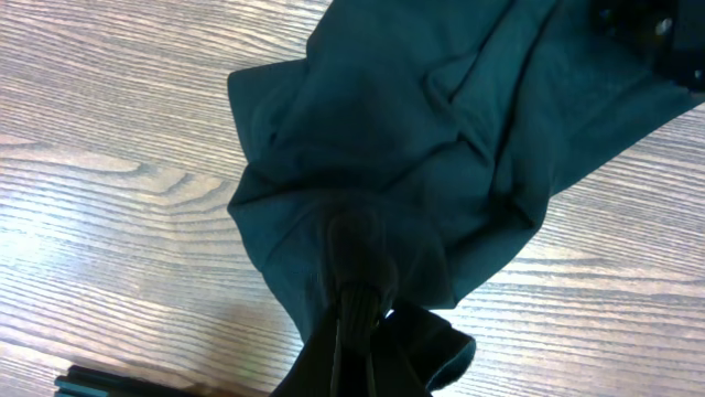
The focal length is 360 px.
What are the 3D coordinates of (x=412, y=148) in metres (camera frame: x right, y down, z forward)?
(0.040, -0.035, 0.245)

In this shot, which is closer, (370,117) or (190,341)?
(370,117)

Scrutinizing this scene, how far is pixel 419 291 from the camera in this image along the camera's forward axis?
24.7 cm

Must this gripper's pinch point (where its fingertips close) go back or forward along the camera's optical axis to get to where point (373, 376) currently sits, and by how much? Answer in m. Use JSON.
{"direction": "back", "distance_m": 0.035}

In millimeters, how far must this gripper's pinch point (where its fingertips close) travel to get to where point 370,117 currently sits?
173

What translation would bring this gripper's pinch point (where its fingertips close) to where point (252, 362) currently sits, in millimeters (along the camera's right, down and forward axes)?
(-89, 110, 219)

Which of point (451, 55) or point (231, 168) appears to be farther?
point (231, 168)

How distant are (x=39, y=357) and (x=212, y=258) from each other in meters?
0.213

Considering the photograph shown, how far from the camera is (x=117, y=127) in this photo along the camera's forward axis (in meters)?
0.279

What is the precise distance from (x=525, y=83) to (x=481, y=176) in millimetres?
66

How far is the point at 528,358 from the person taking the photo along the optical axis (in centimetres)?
28.6

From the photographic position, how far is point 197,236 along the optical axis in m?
0.292

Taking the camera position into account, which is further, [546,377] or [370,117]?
[546,377]

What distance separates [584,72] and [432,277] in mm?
166

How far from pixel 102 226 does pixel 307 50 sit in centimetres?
22.6

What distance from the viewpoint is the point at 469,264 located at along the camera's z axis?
254 millimetres

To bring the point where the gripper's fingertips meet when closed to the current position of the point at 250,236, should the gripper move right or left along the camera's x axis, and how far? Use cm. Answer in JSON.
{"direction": "left", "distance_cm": 7.6}

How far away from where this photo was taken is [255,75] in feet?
0.839

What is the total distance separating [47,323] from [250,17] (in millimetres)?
330

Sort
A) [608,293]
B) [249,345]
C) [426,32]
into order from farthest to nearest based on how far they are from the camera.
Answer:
1. [249,345]
2. [608,293]
3. [426,32]

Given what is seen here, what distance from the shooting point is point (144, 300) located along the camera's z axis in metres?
0.311

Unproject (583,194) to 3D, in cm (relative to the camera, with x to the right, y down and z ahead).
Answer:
(16.4, -0.3, 25.4)

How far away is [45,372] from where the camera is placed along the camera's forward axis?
1.116ft

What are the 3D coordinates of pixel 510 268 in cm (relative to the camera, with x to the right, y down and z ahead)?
(11.9, 5.3, 27.2)

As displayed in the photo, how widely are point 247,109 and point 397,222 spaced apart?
13.3 centimetres

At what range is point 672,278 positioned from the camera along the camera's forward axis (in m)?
0.261

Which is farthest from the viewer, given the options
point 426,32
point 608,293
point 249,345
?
point 249,345
